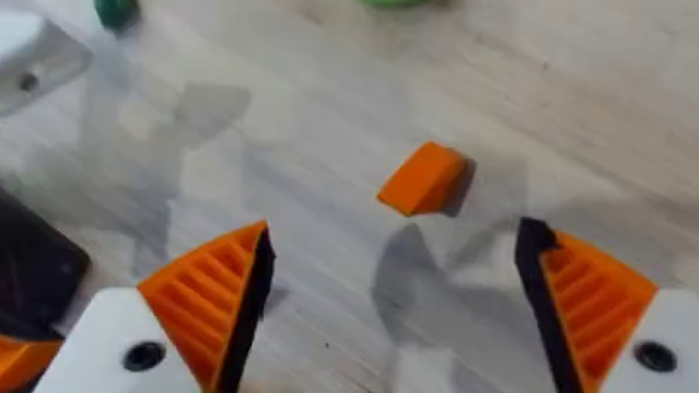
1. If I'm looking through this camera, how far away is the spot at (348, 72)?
roughly 14.4 in
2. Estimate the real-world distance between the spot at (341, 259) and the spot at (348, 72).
roughly 5.0 in
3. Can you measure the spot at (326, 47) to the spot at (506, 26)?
roughly 4.7 in
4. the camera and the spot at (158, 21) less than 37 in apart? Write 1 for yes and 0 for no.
1
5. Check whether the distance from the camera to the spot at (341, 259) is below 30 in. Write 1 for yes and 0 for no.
1
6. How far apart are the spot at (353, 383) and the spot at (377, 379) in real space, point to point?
roughly 0.7 in
